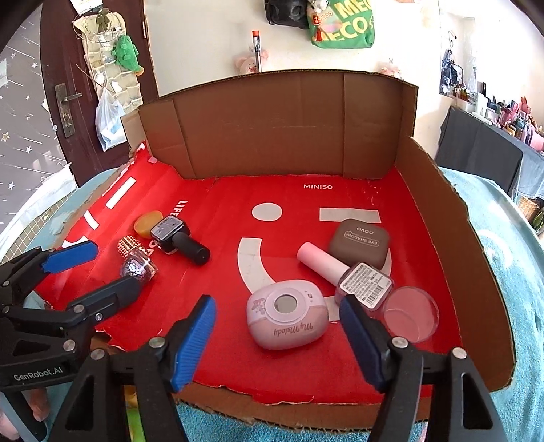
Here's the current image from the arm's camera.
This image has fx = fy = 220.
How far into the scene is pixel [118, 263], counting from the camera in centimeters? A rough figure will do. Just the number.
20
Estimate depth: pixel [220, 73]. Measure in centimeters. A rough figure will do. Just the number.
107
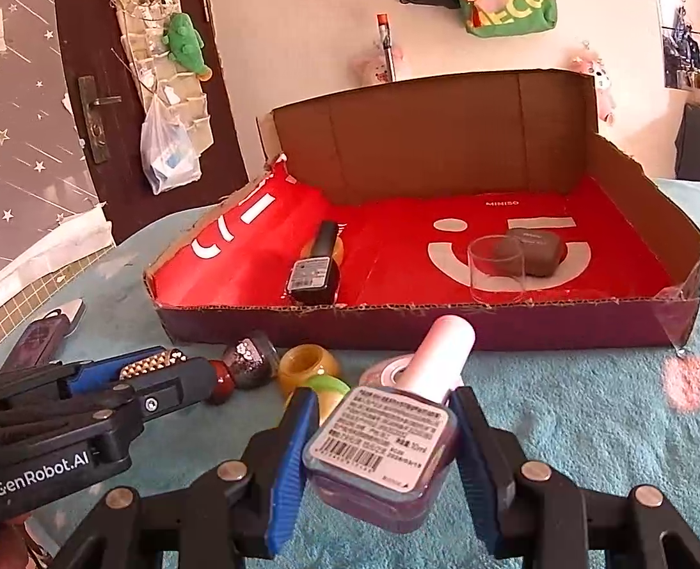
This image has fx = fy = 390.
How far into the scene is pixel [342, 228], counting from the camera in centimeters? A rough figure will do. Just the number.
41
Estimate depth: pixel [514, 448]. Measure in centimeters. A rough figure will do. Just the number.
8
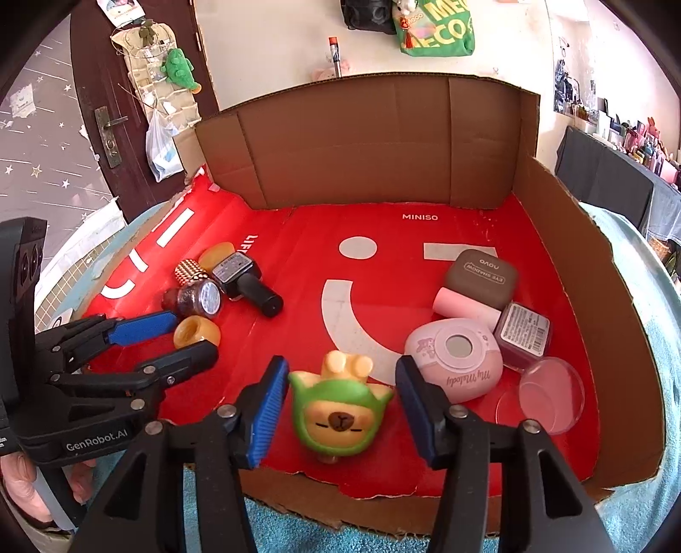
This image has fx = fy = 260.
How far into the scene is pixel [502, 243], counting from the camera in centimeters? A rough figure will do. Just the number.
20
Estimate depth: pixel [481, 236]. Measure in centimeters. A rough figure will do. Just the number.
21
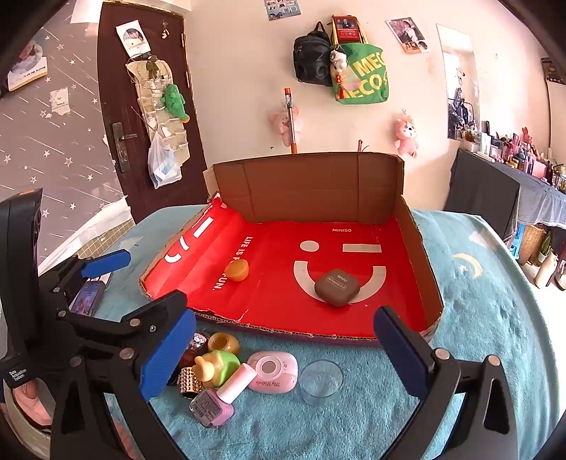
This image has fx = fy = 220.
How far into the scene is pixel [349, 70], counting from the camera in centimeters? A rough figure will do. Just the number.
82
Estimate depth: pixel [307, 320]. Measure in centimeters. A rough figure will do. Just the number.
24
